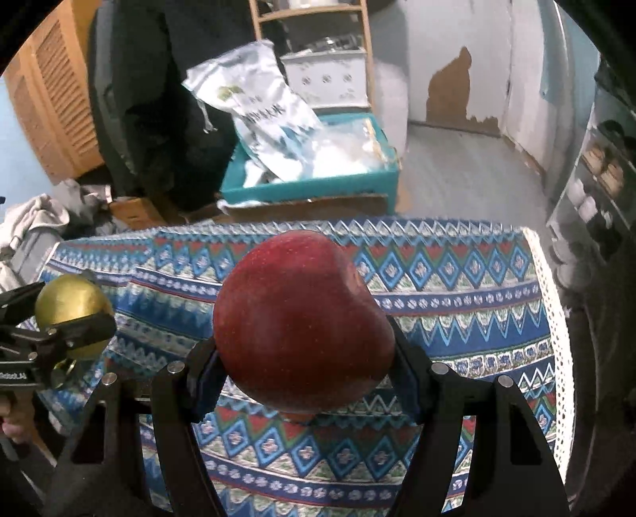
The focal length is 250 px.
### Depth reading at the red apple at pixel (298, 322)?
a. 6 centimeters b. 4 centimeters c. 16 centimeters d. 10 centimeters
a

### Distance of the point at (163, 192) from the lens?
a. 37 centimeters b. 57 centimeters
b

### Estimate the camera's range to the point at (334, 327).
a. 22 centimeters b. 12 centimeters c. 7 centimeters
c

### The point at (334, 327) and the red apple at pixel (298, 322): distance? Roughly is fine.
1 centimeter

